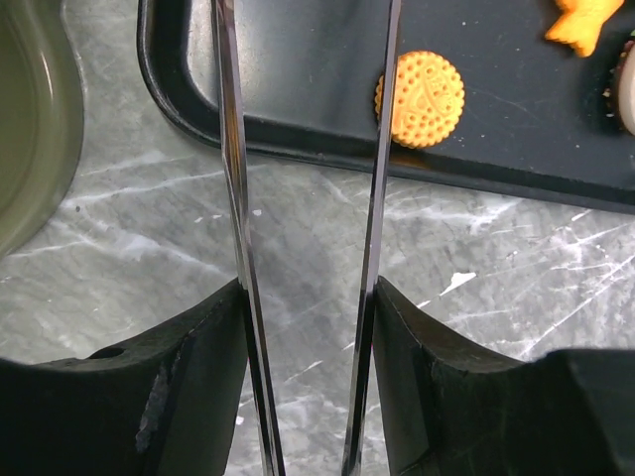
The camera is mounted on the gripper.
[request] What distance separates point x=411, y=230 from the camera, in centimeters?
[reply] 23.1 centimeters.
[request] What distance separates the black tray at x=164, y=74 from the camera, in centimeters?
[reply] 15.9 centimeters.
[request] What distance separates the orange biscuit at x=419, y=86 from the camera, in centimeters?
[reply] 19.5 centimeters.
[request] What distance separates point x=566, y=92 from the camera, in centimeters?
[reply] 23.2 centimeters.
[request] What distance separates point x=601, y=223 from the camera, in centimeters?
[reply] 27.0 centimeters.
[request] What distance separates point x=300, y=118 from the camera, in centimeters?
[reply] 19.5 centimeters.
